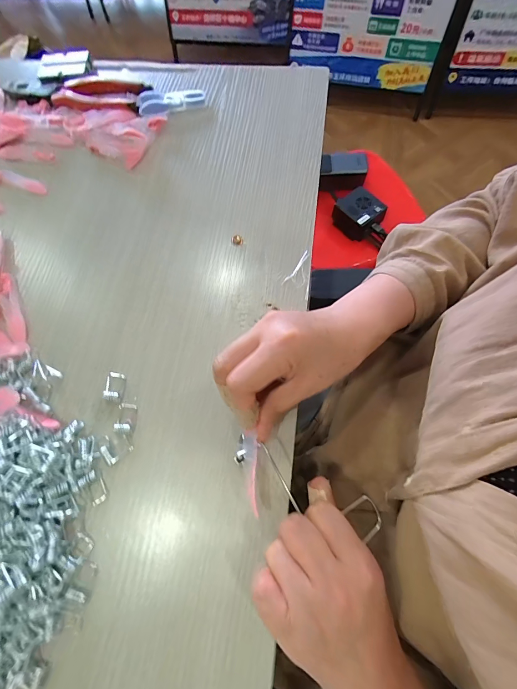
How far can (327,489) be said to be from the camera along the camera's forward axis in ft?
0.744

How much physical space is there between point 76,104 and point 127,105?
6.5 cm

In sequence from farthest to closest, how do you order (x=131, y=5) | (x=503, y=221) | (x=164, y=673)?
(x=131, y=5) → (x=503, y=221) → (x=164, y=673)

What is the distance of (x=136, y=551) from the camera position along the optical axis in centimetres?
23.3

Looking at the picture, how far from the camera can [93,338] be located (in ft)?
0.954

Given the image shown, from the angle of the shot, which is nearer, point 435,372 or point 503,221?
point 435,372

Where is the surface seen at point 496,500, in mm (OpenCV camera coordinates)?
(115, 75, 154)

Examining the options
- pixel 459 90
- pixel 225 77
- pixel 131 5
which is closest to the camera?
pixel 225 77

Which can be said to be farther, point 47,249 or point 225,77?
point 225,77

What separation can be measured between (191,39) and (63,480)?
224.9 centimetres

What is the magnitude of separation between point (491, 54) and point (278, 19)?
92.8cm

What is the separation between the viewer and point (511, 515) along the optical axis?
15.0 cm

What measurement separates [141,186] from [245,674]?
1.403 feet

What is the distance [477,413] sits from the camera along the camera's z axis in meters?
0.178

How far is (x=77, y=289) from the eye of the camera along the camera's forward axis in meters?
0.307

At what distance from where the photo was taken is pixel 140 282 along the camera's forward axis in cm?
30.3

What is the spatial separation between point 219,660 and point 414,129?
6.084ft

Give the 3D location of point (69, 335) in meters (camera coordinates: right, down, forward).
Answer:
(-0.173, -0.008, 0.292)

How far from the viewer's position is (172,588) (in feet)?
0.729

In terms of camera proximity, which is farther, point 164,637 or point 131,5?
point 131,5

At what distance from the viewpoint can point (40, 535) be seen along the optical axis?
0.223m

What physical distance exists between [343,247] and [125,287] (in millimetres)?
463

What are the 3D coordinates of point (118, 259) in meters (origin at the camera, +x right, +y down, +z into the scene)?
(-0.138, -0.083, 0.315)
